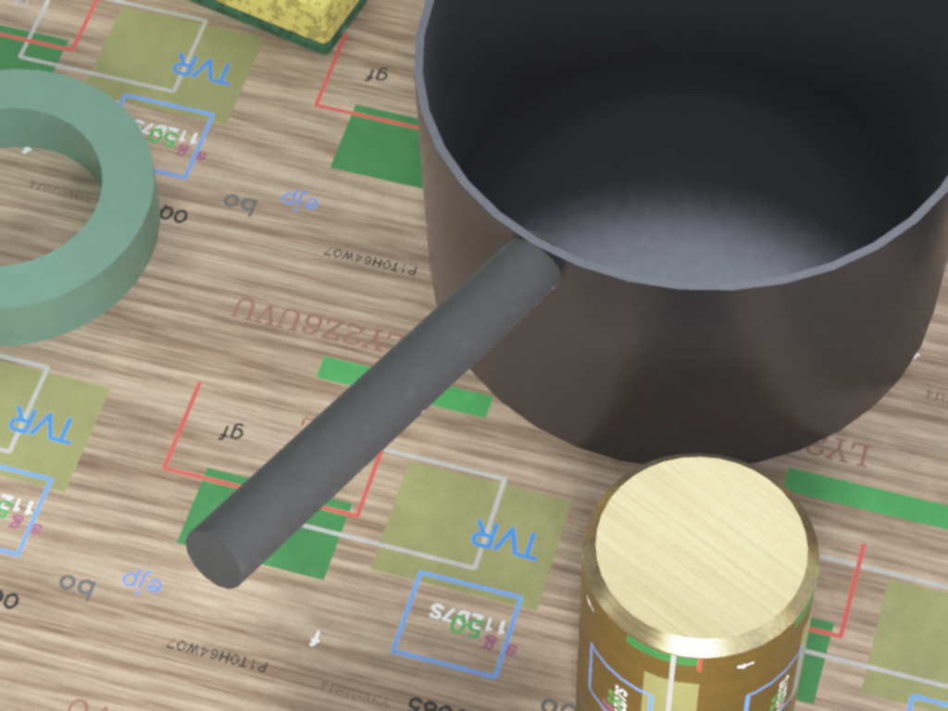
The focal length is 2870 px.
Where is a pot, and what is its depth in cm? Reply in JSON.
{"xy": [657, 193], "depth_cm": 110.5}
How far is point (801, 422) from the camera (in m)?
1.03
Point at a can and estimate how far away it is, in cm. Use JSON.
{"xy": [695, 590], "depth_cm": 88.4}
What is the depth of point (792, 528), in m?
0.90
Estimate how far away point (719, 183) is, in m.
1.11
